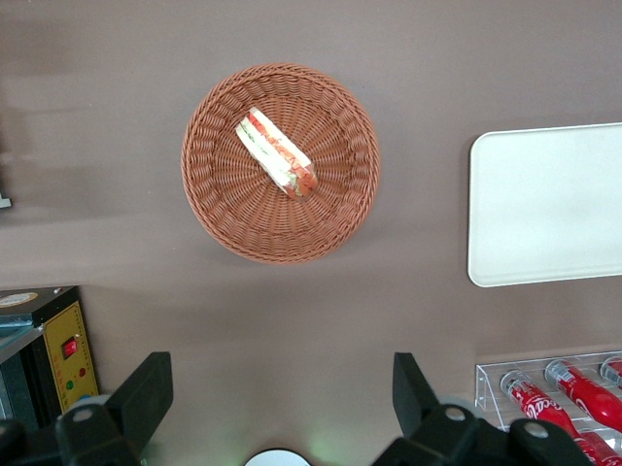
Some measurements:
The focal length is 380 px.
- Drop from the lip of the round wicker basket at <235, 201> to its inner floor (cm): 4.8 centimetres
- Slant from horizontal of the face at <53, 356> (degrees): 87°
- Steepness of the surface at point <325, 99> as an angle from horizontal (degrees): 58°
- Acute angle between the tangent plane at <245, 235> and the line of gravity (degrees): 39°
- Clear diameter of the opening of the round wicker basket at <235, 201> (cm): 27.3 centimetres
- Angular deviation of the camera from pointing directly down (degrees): 12°
